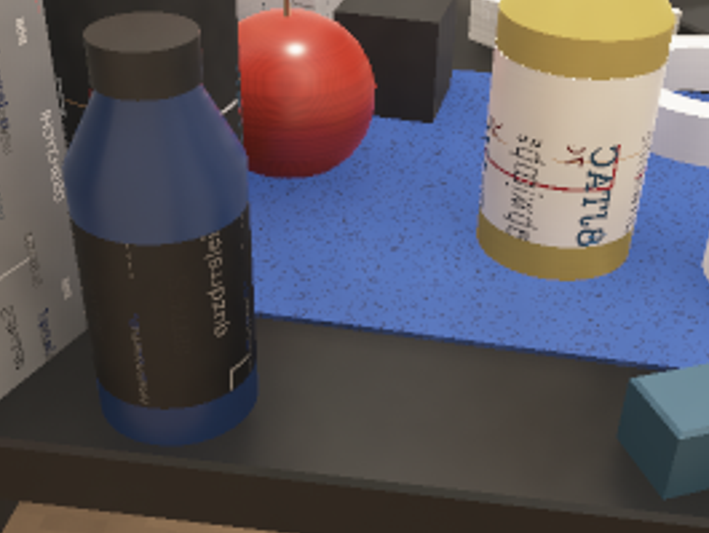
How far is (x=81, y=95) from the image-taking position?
1.176ft

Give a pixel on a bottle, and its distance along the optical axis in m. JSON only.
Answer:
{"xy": [161, 237], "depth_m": 0.273}

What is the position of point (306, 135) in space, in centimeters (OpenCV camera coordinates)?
(-2.0, -5.4, 41.9)

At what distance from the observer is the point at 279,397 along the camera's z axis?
1.095ft

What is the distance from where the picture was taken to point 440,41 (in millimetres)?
493

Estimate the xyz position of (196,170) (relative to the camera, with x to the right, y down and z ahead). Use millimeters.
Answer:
(-42, -25, 271)

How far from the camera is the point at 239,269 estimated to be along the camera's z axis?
0.970ft

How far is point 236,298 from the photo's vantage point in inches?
11.76

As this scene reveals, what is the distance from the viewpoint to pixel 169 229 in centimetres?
27.2

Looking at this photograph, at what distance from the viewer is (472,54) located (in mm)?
595

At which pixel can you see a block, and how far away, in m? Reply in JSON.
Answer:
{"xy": [688, 429], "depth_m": 0.284}

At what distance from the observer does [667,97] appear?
0.481m
